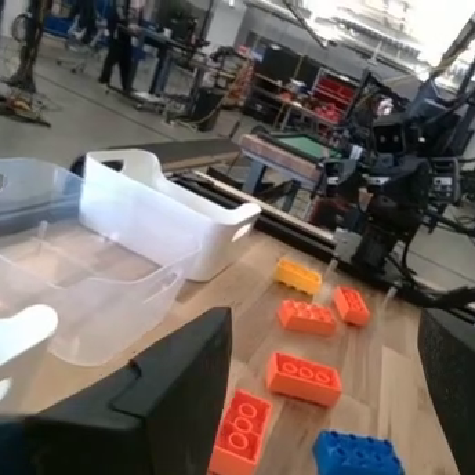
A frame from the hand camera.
- Rejecting the object shown lower in the frame, which of the orange three-stud block near 300,379 or the small blue studded plastic brick near 359,463 would be chosen?
- the orange three-stud block
- Suppose the small blue studded plastic brick near 359,463 and the orange-yellow block near 307,318 were shifted, keeping their distances from the camera, so it looked straight through both. Which would be at the back, the orange-yellow block near 307,318 or the small blue studded plastic brick near 359,463?
- the orange-yellow block
- Reading the picture as a north-up map, is the small blue studded plastic brick near 359,463 further north than the orange three-stud block near 300,379?
- no
